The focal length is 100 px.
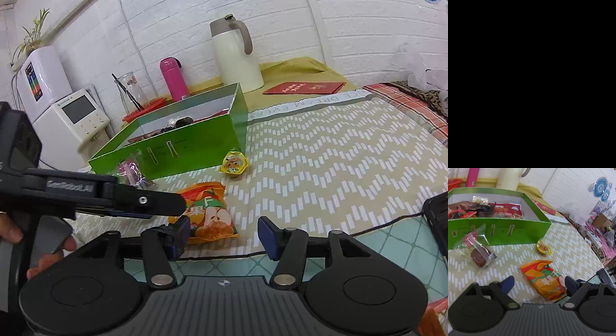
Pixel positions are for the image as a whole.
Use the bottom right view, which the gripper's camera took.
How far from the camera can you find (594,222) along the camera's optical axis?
1.192 m

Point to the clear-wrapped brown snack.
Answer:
(479, 253)

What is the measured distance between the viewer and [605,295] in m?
0.054

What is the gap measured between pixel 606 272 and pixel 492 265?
0.412 metres

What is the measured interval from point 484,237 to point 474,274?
0.064 meters

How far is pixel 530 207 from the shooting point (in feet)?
0.935

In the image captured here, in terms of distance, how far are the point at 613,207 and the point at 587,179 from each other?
110.2 centimetres

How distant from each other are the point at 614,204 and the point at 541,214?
1853 millimetres

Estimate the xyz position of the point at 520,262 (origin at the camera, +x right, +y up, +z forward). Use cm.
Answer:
(-2.3, -2.0, 19.5)

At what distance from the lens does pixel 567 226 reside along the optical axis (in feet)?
1.405

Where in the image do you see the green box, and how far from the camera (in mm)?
(497, 231), 168 mm

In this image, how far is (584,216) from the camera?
110.4cm

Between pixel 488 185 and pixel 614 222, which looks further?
pixel 614 222

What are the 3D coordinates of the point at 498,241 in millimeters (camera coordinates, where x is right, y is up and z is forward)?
(-69, 22, 189)

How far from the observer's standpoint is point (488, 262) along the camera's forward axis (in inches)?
5.60

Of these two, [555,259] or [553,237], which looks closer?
[555,259]

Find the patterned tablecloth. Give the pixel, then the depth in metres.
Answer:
(571,245), 0.321 metres

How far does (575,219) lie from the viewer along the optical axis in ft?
2.485

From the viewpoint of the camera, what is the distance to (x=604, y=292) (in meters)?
0.066

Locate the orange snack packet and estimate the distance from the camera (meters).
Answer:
[545,279], 0.171 meters

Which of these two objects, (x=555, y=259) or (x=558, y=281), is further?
(x=555, y=259)
